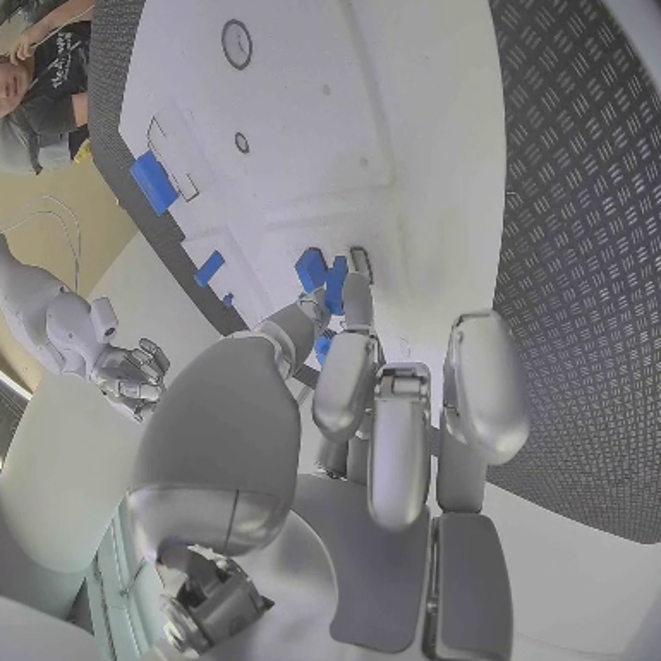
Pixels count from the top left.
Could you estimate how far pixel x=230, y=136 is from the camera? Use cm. Maybe 12.7 centimetres.
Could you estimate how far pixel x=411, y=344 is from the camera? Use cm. Maybe 17.9 centimetres.
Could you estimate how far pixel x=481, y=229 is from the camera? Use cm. Maybe 9.3 centimetres.
